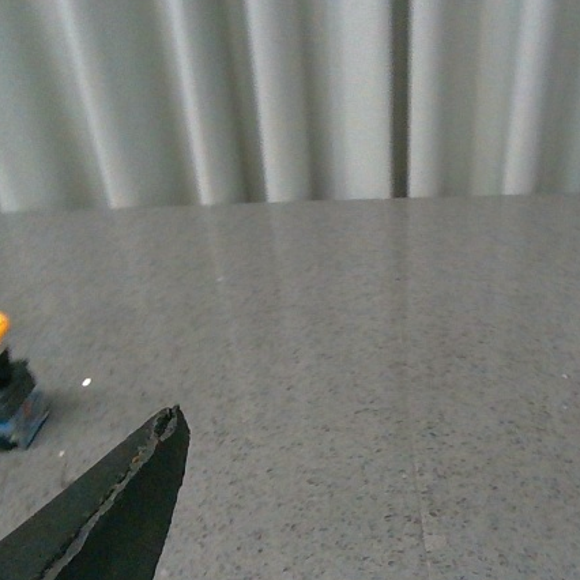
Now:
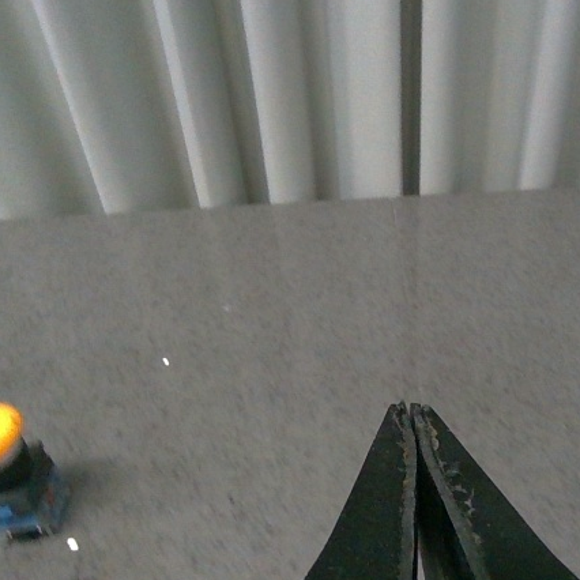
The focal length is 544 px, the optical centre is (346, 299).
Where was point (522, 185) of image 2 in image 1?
[505, 191]
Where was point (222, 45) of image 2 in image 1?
[228, 54]
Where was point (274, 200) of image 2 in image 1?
[271, 200]
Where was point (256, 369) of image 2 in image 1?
[245, 324]
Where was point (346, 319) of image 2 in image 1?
[332, 287]
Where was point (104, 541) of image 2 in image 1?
[89, 451]
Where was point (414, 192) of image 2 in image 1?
[403, 195]
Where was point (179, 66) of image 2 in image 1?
[187, 69]
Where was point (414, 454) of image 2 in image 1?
on the gripper
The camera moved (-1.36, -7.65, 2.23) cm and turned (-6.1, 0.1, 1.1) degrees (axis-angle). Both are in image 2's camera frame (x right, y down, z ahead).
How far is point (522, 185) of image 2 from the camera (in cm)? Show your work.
In image 1: (505, 191)
Lens distortion: small
Corrected for the turn = (505, 191) rotated by (6.1, -0.1, -1.1) degrees = (506, 126)
Shift in y = 126 − 185 = -59 px
Pixels from centre = 126 − 299 = -173 px
Depth = (focal length × move down − pixels from centre × move ahead) ÷ shift = (544 × (-7.65) − (-173) × 2.23) ÷ (-59) = (-4161.6 − (-385.79)) ÷ (-59) = -3775.81 ÷ (-59) = 64.0 cm
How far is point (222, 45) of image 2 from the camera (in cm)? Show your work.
In image 1: (228, 54)
Lens distortion: small
Corrected for the turn = (228, 54) rotated by (6.1, -0.1, -1.1) degrees = (215, -17)
Shift in y = -17 − 45 = -62 px
Pixels from centre = -17 − 299 = -316 px
Depth = (focal length × move down − pixels from centre × move ahead) ÷ shift = (544 × (-7.65) − (-316) × 2.23) ÷ (-62) = (-4161.6 − (-704.68)) ÷ (-62) = -3456.92 ÷ (-62) = 55.8 cm
